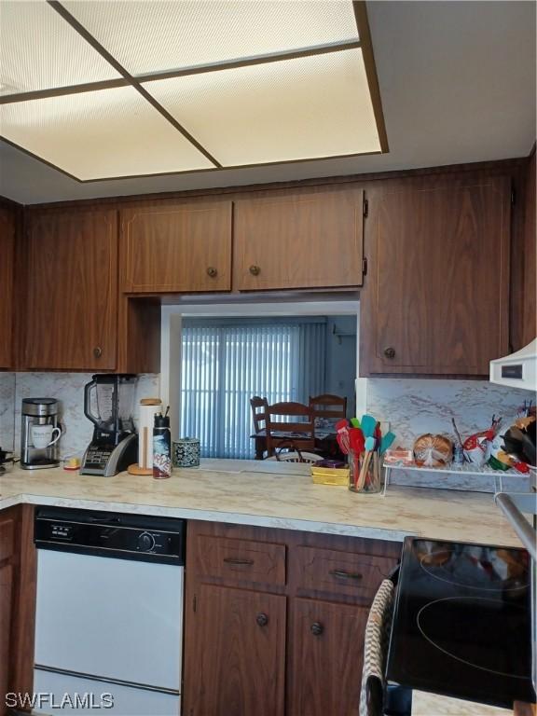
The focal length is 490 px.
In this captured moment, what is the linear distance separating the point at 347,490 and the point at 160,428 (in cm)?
85

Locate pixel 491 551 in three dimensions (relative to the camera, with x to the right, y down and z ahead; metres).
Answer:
(0.65, 0.56, 1.42)

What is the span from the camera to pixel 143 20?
1078 mm

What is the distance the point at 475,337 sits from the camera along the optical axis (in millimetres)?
1812

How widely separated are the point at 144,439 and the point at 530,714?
1.89m

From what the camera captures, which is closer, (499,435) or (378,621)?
(378,621)

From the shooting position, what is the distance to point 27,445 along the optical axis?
242cm

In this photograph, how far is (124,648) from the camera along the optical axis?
1771 millimetres

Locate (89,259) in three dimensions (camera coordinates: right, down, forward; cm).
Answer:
(-84, -46, 230)

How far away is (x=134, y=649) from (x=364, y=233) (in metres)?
1.77

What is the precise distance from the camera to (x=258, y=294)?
2.11 meters

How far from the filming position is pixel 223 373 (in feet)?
20.9

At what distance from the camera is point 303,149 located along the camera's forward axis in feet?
5.64

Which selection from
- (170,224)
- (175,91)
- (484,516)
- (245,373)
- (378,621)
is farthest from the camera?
(245,373)

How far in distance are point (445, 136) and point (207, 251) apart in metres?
1.02

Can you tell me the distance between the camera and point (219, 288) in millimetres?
2096

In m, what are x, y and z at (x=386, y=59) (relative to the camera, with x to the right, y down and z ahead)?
(0.29, -0.74, 1.21)

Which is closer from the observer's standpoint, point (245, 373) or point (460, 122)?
point (460, 122)

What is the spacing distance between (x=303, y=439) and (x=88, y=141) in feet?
8.50

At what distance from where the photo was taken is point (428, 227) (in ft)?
6.14

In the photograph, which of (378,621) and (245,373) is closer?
(378,621)

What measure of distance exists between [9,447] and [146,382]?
87 cm

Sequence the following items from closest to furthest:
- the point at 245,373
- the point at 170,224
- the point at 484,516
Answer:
the point at 484,516 < the point at 170,224 < the point at 245,373
